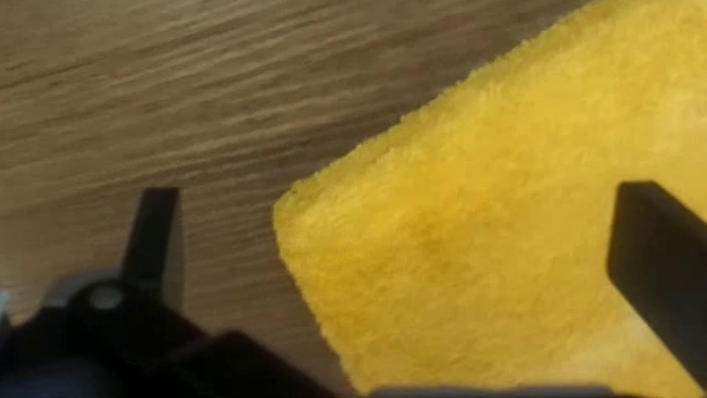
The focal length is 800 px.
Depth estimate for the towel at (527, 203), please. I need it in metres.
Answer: about 0.266 metres
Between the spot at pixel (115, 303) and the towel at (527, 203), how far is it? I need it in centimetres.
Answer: about 17.9 centimetres
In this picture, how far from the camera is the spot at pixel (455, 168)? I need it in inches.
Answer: about 10.4 inches
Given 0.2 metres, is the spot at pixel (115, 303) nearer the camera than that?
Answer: yep
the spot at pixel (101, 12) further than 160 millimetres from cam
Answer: yep
